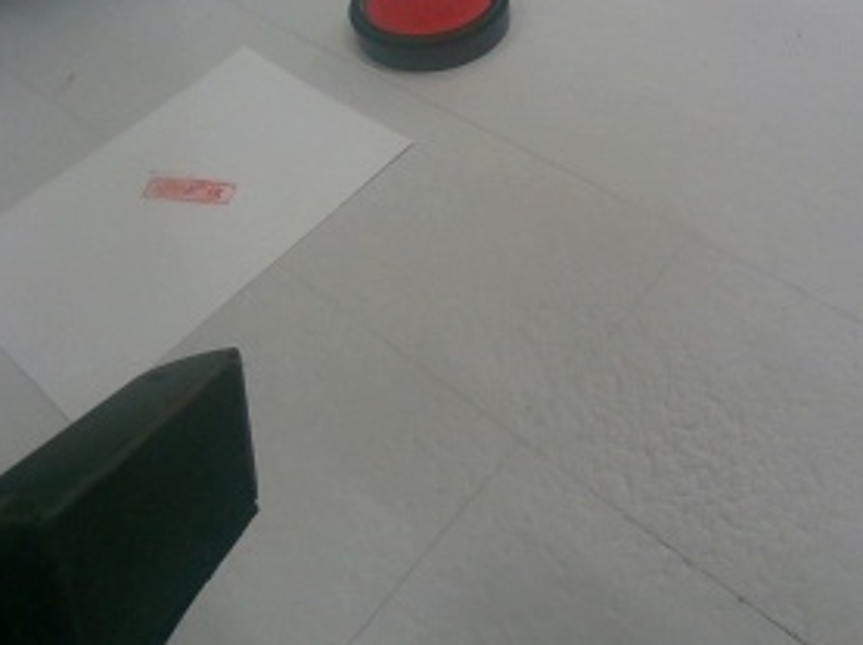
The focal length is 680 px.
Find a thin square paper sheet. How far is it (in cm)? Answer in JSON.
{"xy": [113, 262], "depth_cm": 23.6}
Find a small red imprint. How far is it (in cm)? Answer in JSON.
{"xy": [166, 187], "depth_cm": 25.3}
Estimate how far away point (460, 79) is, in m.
0.276
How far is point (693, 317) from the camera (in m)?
0.209
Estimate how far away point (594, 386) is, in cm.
19.8
